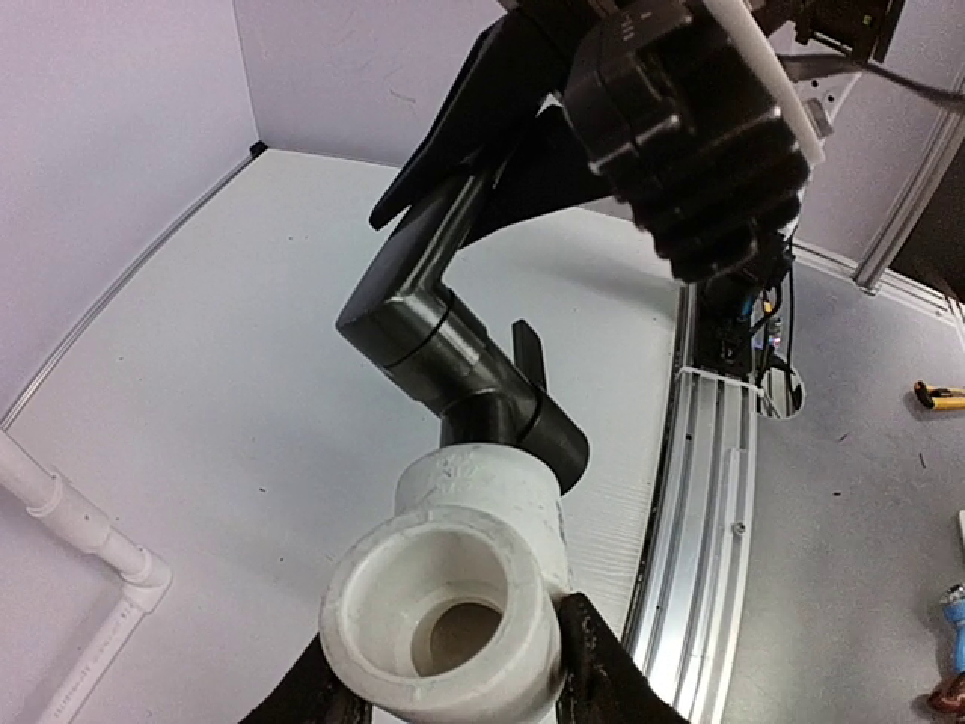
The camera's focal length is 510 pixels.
The white pipe fitting at (441, 629), left or right of the fingertips, and how much?
-> Left: 6 mm.
